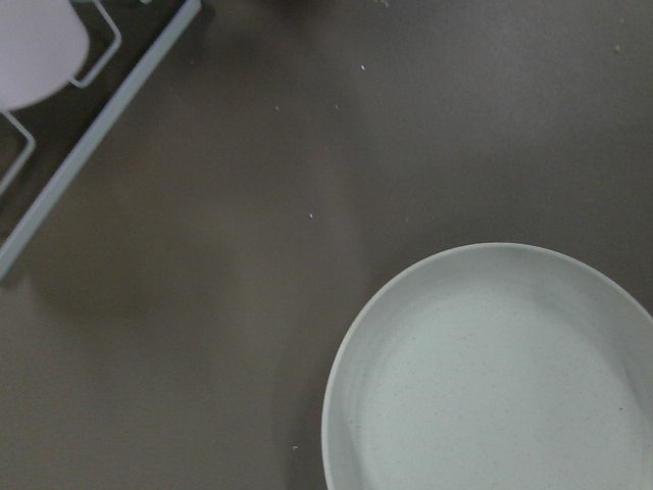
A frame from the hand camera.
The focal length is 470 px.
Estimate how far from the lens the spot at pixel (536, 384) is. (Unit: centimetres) 27.2 cm
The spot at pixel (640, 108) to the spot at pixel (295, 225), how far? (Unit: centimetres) 24.6 cm
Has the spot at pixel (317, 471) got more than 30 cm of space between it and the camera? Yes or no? No
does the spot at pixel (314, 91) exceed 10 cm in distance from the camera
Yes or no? Yes
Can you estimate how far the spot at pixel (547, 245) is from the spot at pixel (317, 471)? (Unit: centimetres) 19.2 cm
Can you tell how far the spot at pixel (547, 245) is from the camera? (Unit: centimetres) 29.6 cm
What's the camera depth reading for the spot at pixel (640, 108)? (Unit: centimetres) 31.9 cm
